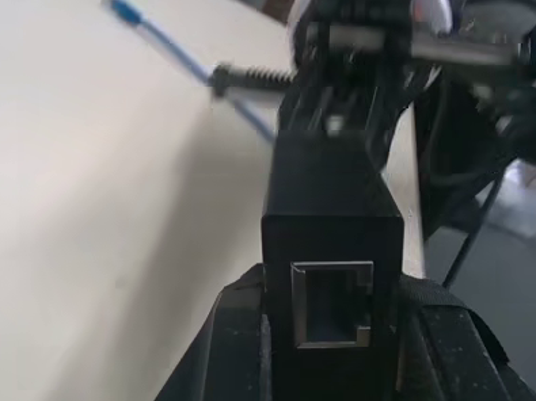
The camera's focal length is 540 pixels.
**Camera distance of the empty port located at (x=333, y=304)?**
approx. 7.9cm

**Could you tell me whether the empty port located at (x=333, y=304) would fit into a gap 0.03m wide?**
yes

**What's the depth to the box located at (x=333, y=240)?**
approx. 7.8cm

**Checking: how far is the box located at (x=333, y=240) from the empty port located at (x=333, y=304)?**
approx. 0.9cm

